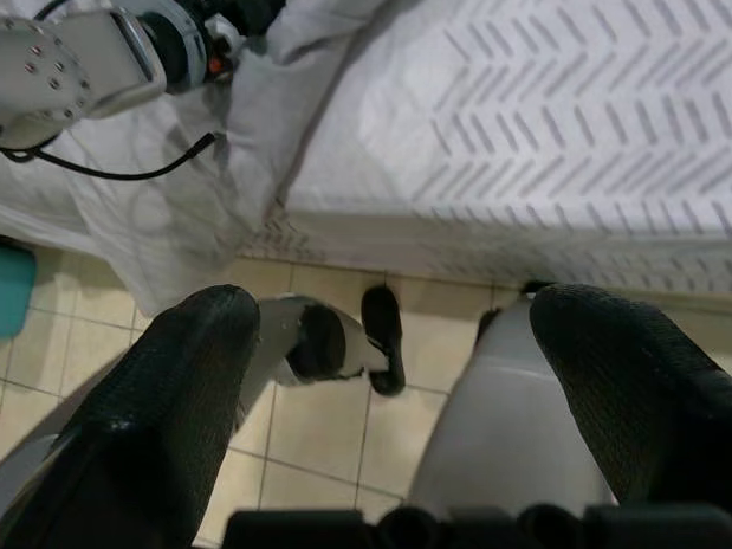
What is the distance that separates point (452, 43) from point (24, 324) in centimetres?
120.9

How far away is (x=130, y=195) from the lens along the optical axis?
17.25 inches

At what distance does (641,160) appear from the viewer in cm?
32.9

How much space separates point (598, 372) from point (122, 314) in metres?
1.124

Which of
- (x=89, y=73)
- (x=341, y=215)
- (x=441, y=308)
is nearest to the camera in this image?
(x=89, y=73)

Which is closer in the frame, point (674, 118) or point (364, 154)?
point (674, 118)

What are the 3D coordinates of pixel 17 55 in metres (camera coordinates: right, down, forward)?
(-0.171, -0.108, 0.237)

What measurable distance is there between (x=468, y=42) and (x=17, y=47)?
289mm

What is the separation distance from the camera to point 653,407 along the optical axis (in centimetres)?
6.7

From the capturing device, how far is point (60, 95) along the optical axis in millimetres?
254

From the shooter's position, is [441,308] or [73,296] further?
[73,296]

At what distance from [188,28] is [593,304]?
0.334 metres

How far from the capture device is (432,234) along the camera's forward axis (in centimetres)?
42.7

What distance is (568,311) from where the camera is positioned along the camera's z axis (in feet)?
0.300

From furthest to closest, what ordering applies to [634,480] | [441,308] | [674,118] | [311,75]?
1. [441,308]
2. [311,75]
3. [674,118]
4. [634,480]

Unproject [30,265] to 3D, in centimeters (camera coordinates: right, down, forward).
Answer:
(-79.3, -2.1, 113.8)

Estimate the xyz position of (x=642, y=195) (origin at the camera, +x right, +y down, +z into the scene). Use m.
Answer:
(0.191, -0.054, 0.332)

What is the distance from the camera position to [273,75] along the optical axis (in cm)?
36.1

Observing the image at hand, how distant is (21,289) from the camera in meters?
1.122

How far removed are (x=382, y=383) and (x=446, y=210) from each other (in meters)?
0.449

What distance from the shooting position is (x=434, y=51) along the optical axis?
0.374 metres

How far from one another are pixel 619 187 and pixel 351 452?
632 mm

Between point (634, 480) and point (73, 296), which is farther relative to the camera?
point (73, 296)
